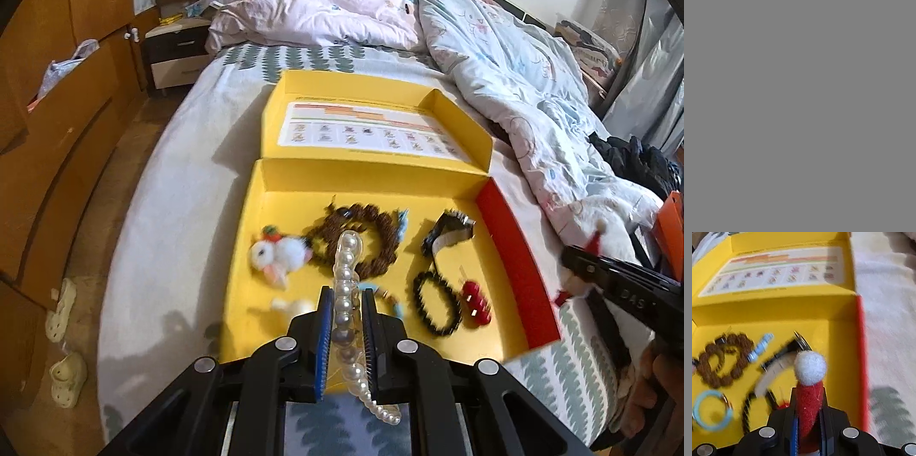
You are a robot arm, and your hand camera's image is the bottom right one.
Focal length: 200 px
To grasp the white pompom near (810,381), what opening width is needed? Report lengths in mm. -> 14 millimetres.
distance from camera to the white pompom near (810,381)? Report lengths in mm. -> 85 millimetres.
